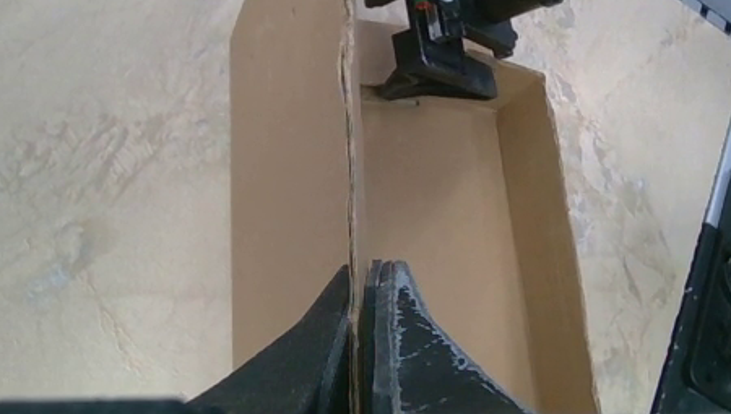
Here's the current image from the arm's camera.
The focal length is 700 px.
more distant of pixel (533, 327) / pixel (82, 327): pixel (533, 327)
farther one between pixel (608, 408) and pixel (441, 401): pixel (608, 408)
distance from camera to pixel (169, 294) (mm): 395
dist pixel (608, 408) to pixel (56, 73) (mm): 400
pixel (31, 93) distance from lens (mm): 410
